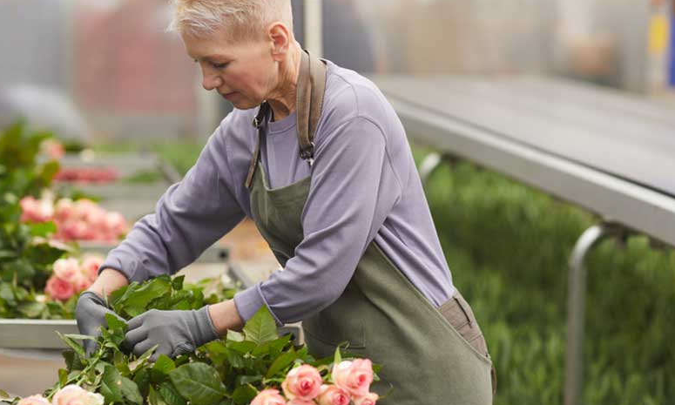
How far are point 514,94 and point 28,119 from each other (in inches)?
166

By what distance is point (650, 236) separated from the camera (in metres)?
3.33

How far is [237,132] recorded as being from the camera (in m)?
2.05

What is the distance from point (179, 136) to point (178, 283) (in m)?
8.44

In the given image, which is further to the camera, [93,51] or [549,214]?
[93,51]

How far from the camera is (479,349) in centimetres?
209

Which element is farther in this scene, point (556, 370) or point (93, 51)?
point (93, 51)

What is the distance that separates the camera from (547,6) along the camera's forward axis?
35.9ft

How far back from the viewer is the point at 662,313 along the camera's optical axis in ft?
16.2

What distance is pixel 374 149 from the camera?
6.11ft

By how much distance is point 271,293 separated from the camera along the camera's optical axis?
1828 mm

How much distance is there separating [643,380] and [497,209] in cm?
354

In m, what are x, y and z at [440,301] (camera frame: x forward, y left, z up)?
(2.01, -0.17, -0.16)

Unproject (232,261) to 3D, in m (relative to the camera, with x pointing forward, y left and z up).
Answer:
(3.06, 0.26, -0.15)

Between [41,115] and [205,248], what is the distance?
8.00 metres

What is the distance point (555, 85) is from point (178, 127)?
11.5 ft

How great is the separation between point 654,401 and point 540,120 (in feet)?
7.03

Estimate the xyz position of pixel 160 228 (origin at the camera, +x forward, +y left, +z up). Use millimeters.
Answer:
(2180, 312, -46)

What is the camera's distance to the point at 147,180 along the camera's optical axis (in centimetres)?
482

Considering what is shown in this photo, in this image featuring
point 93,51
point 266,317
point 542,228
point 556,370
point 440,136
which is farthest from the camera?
point 93,51

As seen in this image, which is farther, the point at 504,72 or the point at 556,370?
the point at 504,72

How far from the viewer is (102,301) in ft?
6.68

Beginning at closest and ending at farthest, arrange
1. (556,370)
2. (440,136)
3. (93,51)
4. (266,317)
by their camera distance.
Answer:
(266,317), (556,370), (440,136), (93,51)
